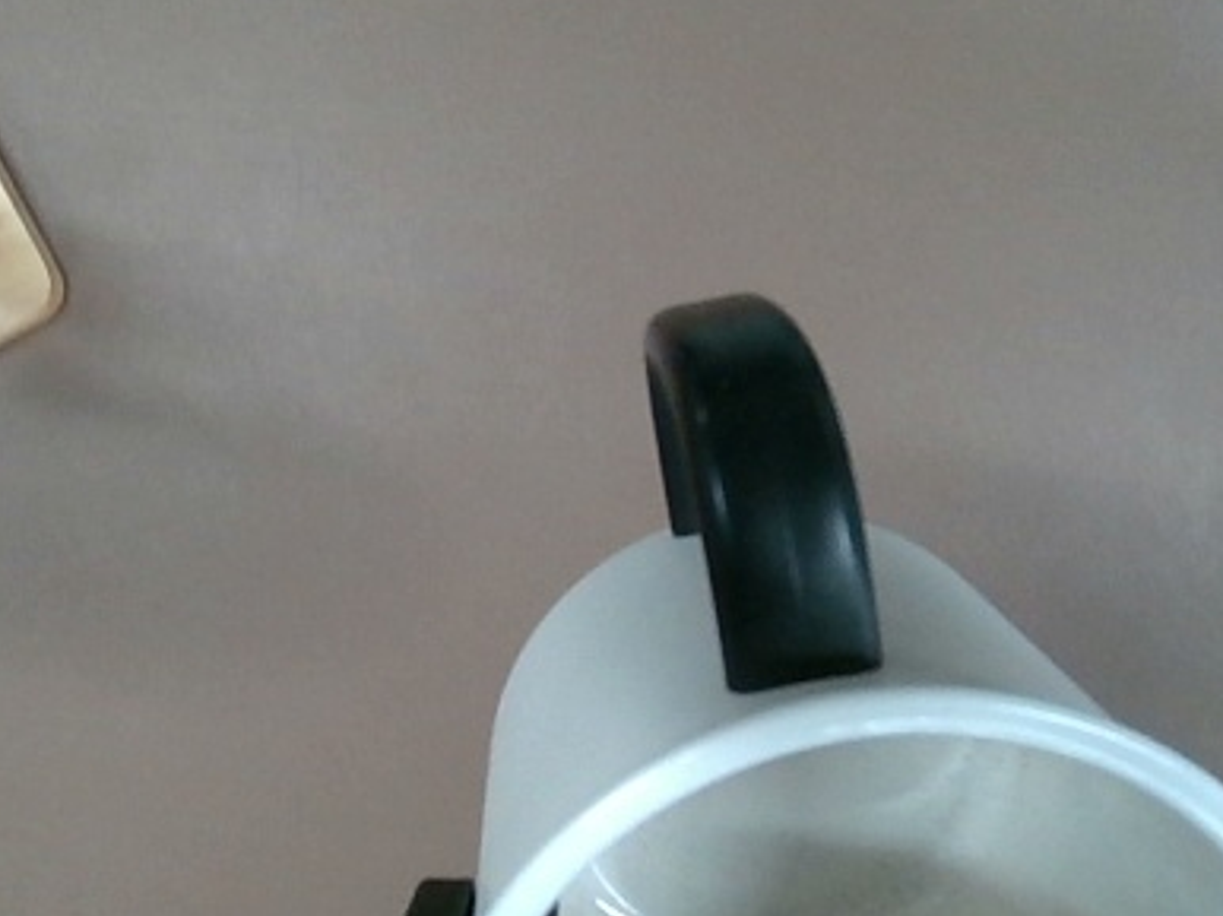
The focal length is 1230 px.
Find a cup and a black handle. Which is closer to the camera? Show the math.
Cup: at (838, 835), depth: about 20.5 cm
Black handle: at (752, 451), depth: about 12.2 cm
Depths: 12.2 < 20.5
Closer: black handle
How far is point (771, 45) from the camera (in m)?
0.428
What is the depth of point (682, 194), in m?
0.435
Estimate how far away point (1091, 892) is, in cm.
17.1
